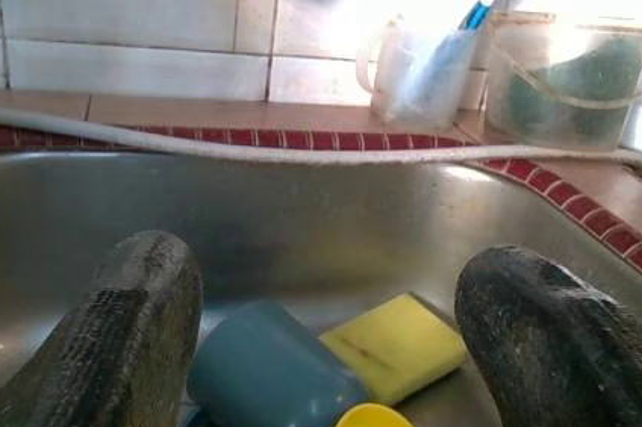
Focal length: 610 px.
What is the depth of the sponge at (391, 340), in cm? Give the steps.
True span ≈ 7.0 cm
Edge pixels: (373, 309), (420, 389)
Span in the image = √((420 - 373)² + (389 - 309)²) = 93 px
Depth = focal length × true span / span in the image = 610 × 7.0 / 93 = 45.9 cm
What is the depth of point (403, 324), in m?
0.451
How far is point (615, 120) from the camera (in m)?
0.425
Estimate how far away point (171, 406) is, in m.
0.084
